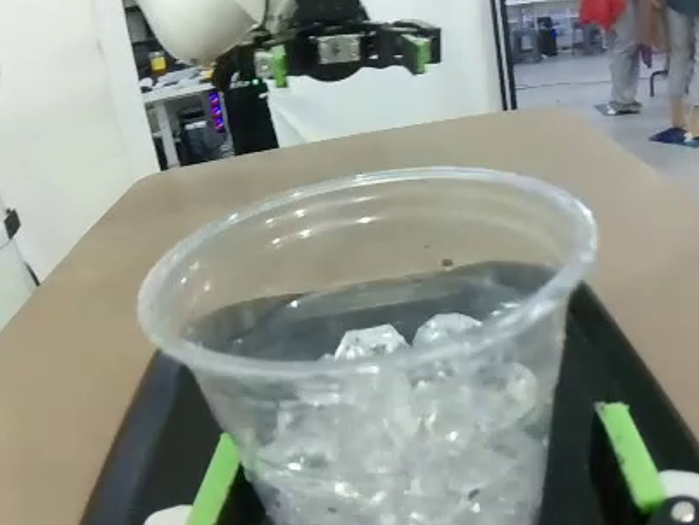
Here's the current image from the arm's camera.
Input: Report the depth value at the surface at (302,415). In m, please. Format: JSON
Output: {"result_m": 0.088}
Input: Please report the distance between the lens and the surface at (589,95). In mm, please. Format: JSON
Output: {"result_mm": 4564}
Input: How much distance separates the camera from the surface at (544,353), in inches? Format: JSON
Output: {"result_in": 3.7}
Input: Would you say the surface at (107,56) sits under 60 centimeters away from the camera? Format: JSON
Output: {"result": false}
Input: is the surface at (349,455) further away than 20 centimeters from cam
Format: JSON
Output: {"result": false}
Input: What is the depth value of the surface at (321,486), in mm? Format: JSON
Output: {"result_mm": 96}
